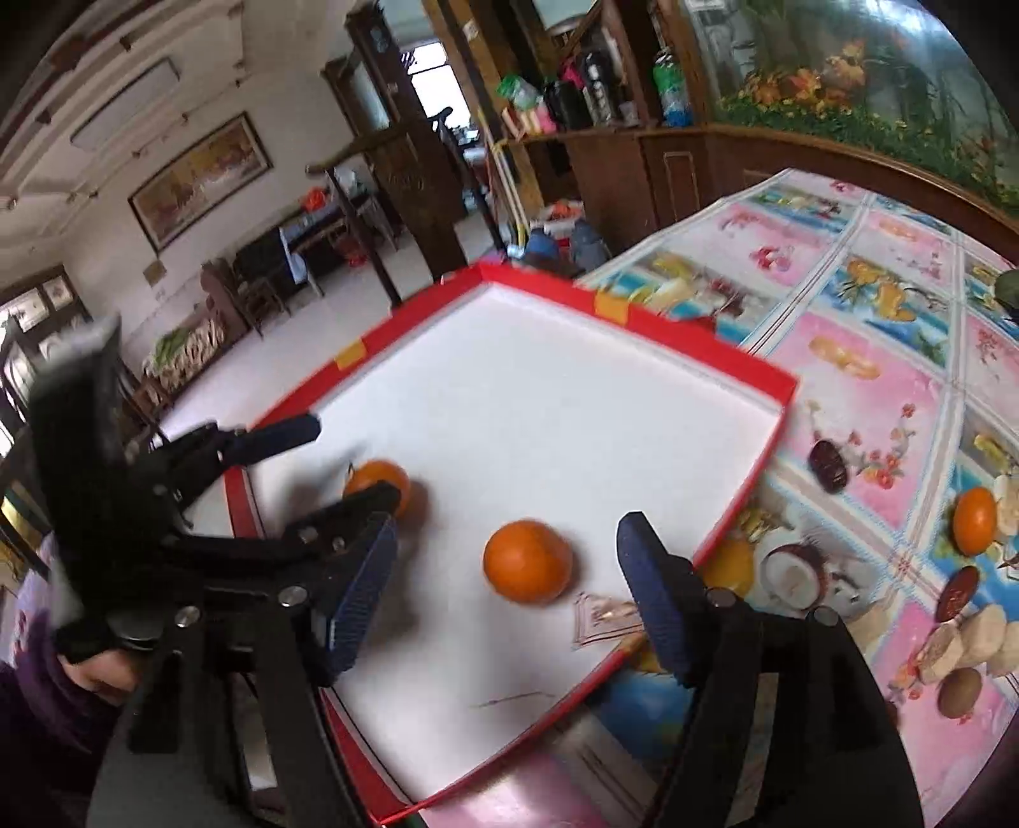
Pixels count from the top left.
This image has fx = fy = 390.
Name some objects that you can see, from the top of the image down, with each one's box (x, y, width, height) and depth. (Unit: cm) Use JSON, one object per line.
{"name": "dark wooden chair", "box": [306, 108, 200, 201], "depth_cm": 93.1}
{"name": "wooden cabinet", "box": [557, 124, 462, 137], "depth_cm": 123.3}
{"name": "white tray with red rim", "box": [225, 264, 570, 560], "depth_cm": 23.1}
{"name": "sofa", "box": [143, 306, 89, 90], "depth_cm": 305.4}
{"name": "dark red date", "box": [808, 440, 40, 54], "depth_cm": 13.4}
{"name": "orange fruit", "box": [483, 520, 90, 84], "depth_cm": 13.3}
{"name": "orange fruit", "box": [698, 536, 57, 61], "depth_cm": 13.4}
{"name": "candy wrapper", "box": [574, 592, 69, 56], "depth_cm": 13.3}

